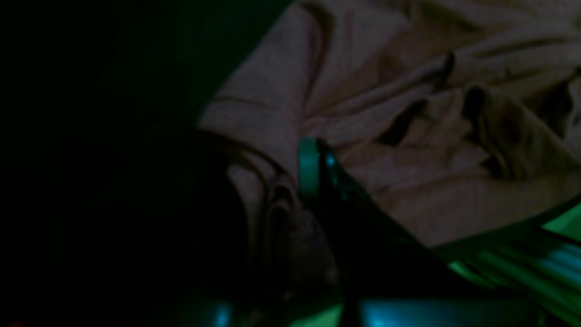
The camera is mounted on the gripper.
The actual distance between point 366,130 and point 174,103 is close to 10.9 centimetres.
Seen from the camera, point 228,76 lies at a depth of 13.5 centimetres.
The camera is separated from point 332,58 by 13.5 centimetres.
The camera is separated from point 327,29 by 13.3 centimetres.
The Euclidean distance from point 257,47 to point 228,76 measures 2.3 centimetres.
